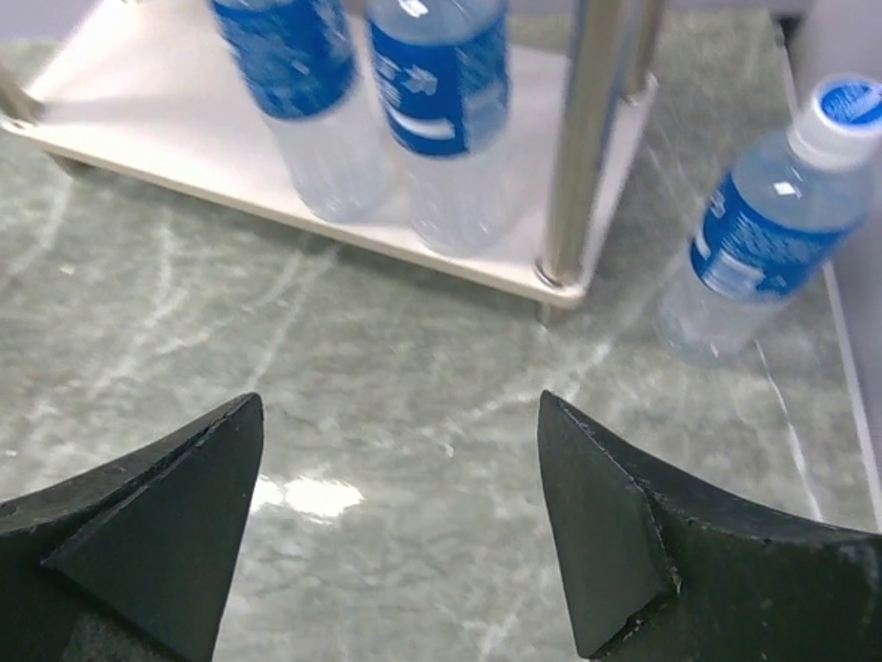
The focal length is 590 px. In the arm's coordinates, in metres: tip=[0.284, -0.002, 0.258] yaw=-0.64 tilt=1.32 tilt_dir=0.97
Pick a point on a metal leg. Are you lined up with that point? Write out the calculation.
Metal leg: pixel (600, 39)
Going straight down, the gripper lands at: (464, 530)
Error right in the picture ~ 0.069 m
Error up in the picture ~ 0.137 m
Picture right, in the arm's axes = (cos(yaw), sin(yaw)) = (cos(-0.64), sin(-0.64)) = (0.802, -0.597)
Picture up, in the arm's axes = (-sin(yaw), cos(yaw)) = (0.597, 0.802)
Move = error right * picture right + error up * picture up = 0.069 * (0.802, -0.597) + 0.137 * (0.597, 0.802) = (0.137, 0.069) m
Goal = tip + move = (0.284, -0.002) + (0.137, 0.069) = (0.421, 0.067) m
Length of the move = sqrt(0.137**2 + 0.069**2) = 0.153 m
Lined up (within 0.02 m)? 0.153 >= 0.02, so no
